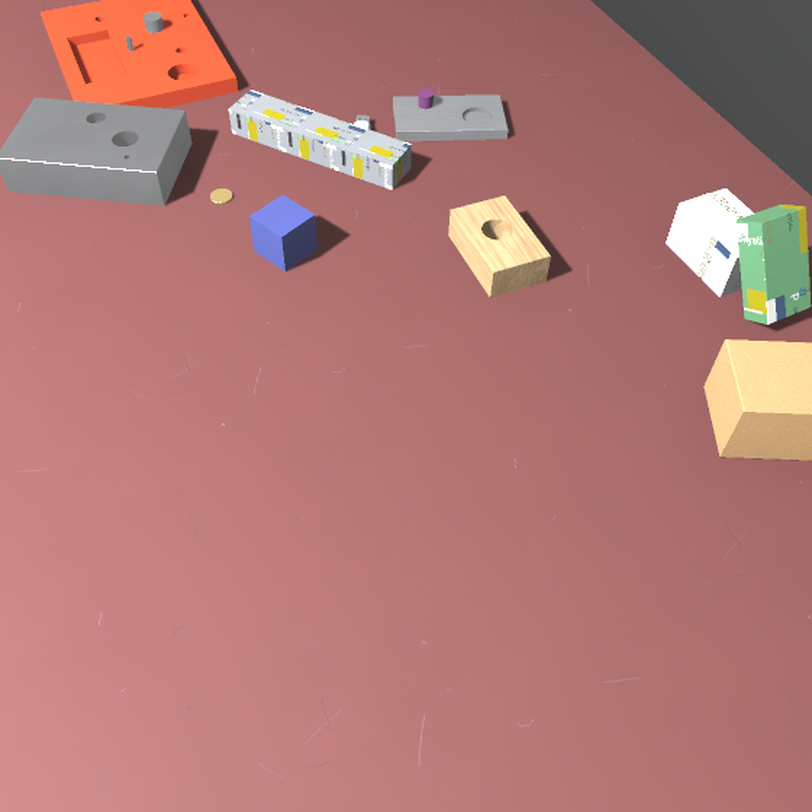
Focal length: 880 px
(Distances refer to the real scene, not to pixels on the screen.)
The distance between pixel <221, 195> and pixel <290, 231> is 11.1 centimetres.
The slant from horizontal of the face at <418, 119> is 0 degrees.
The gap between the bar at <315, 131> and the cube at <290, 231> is 8.6 centimetres.
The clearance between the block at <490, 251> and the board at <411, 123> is 11.1 centimetres.
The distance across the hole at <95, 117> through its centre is 1.6 centimetres.
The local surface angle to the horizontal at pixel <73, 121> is 0 degrees.
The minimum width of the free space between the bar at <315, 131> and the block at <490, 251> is 7.2 centimetres.
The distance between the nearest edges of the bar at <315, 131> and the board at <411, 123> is 2.8 centimetres.
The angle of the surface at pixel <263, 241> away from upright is 0 degrees.
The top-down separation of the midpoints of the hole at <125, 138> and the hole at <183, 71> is 13.2 centimetres.
